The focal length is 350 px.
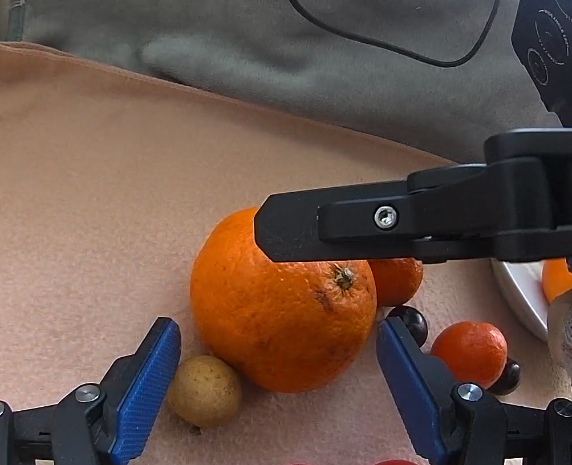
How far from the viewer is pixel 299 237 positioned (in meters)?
0.090

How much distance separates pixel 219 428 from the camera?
114 millimetres

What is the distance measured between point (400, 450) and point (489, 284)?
149 mm

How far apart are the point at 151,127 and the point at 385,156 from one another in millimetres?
177

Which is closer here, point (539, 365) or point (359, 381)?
point (359, 381)

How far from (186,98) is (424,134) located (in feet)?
0.599

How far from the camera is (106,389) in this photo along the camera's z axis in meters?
0.072

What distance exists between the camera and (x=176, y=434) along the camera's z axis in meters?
0.106

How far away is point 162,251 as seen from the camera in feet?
0.502

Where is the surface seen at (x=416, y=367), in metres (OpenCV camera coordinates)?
(0.035, 0.036, 0.085)

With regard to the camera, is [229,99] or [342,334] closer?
[342,334]

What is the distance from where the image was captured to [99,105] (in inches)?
7.64

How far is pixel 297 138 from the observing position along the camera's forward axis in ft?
0.800

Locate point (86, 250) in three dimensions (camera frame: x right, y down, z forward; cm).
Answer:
(-8.8, 0.8, 13.8)

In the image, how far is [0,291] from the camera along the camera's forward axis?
0.354ft

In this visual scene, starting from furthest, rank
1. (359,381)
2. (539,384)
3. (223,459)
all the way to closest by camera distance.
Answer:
(539,384), (359,381), (223,459)

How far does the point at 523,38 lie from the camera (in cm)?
11.6

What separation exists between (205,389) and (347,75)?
0.208 metres

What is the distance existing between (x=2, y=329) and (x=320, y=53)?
0.777 ft

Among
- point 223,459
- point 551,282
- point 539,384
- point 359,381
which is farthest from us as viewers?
point 551,282

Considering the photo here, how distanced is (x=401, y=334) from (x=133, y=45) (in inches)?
9.51

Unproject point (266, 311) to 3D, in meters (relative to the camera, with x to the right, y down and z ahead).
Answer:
(-0.006, 0.024, 0.105)

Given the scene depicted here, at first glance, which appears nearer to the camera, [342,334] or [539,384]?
[342,334]
